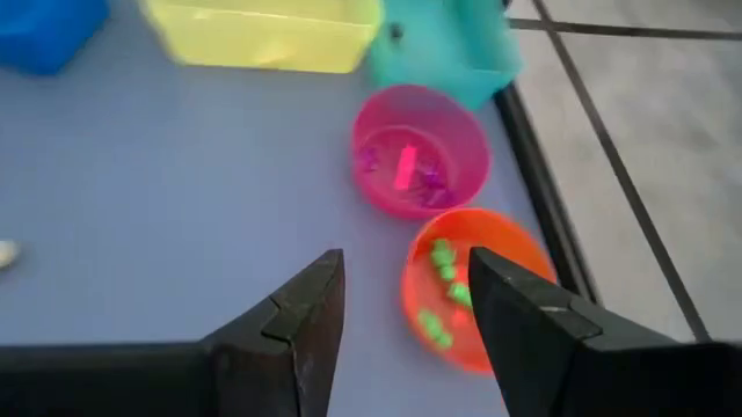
- Which way along the left-right axis of the frame is the orange bowl near (472,227) from the hand?
- right
- Gripper needs to line up with the pink bowl near (421,150). Right or left?
- right
- Tell me whether the pink bowl near (421,150) needs to go down or up in the image to reach the orange bowl near (472,227).
- down
